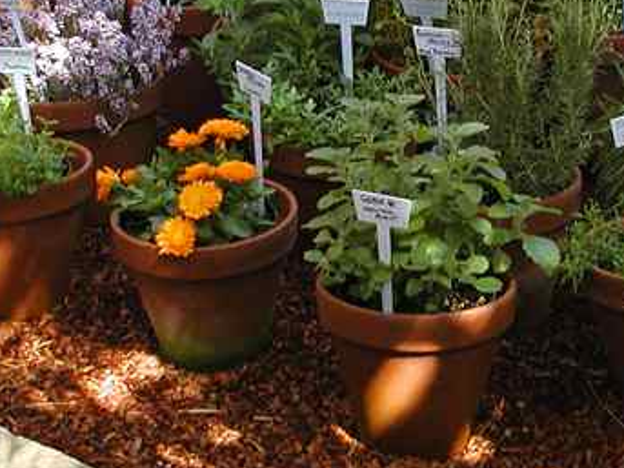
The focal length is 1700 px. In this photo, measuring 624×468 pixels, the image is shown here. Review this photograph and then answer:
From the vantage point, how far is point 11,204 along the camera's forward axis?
3.32m

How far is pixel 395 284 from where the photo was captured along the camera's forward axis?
9.82ft

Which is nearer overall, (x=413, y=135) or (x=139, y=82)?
(x=413, y=135)

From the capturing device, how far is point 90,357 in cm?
335

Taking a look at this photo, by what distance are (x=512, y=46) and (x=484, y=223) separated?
65 cm

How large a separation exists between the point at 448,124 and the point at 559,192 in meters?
0.30

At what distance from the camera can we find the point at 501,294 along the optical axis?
116 inches

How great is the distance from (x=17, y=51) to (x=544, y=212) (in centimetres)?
108

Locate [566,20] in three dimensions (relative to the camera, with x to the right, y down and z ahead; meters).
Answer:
(0.51, -0.43, 3.38)

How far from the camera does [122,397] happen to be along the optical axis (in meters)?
3.20

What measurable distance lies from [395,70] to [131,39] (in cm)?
59

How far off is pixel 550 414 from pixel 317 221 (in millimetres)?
569

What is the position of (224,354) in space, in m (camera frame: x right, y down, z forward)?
(-0.16, 0.23, 3.25)

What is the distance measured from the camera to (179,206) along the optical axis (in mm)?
3112

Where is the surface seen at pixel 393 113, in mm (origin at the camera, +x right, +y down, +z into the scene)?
(145, -214, 3014)

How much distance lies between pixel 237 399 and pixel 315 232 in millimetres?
544

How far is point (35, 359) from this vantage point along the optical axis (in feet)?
11.0

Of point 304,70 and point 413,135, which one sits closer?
point 413,135

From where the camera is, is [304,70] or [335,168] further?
[304,70]

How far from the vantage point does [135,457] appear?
3.01 m

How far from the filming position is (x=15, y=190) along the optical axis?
3321 millimetres
